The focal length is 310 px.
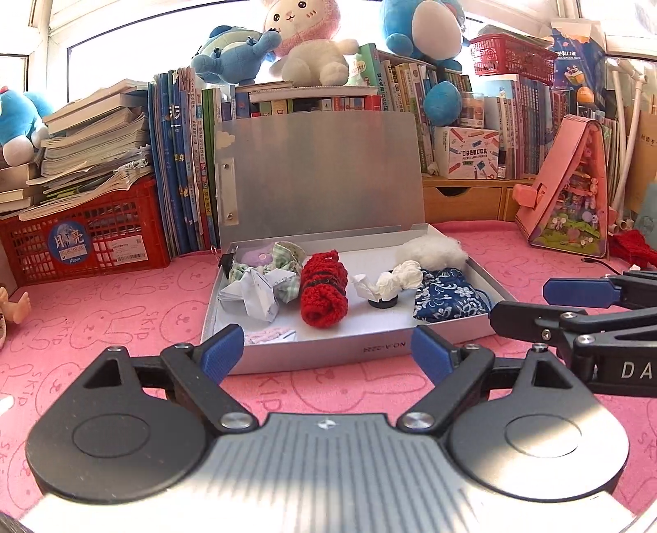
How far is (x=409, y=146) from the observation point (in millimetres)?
454

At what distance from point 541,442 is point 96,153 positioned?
512mm

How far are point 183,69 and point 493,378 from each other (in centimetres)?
48.5

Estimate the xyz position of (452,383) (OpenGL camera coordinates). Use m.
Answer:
(0.034, -0.034, -0.074)

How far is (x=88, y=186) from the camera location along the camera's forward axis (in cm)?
32.2

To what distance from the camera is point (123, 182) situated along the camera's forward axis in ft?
0.987

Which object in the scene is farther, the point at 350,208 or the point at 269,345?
the point at 350,208

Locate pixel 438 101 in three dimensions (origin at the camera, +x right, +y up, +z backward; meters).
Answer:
(0.189, 0.270, -0.454)

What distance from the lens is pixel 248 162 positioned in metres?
0.428

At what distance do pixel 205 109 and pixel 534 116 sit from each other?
0.658 metres

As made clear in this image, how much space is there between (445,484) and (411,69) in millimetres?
594

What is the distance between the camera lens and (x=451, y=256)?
338mm

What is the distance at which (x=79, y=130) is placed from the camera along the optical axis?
12.51 inches

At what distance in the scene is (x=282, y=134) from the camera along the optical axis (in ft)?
1.422

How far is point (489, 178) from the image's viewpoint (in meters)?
0.520

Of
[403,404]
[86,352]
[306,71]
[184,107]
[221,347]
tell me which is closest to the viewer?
[221,347]

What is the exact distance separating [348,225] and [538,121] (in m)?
0.513

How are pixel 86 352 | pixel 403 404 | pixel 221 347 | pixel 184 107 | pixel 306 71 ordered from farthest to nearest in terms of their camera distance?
pixel 306 71 > pixel 184 107 > pixel 86 352 > pixel 403 404 > pixel 221 347

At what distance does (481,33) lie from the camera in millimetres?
477

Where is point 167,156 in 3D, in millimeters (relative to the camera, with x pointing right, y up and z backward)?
(-238, 150, -392)

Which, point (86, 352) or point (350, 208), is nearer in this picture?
point (86, 352)

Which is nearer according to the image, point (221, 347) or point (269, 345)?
point (221, 347)

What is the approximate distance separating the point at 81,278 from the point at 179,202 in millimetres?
229
